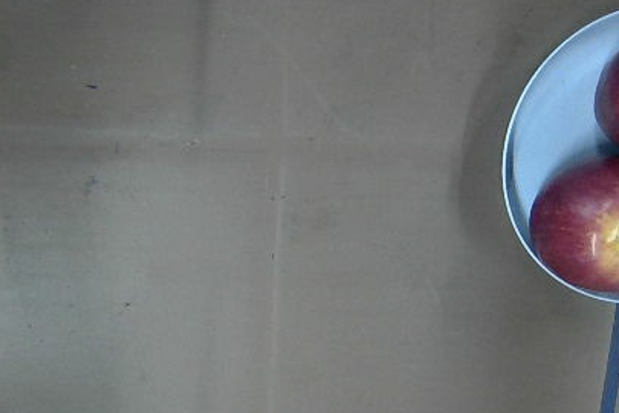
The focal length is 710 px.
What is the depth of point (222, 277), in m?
0.464
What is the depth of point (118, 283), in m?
0.464
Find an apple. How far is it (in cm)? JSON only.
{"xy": [607, 222], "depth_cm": 38.9}
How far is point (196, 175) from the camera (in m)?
0.451
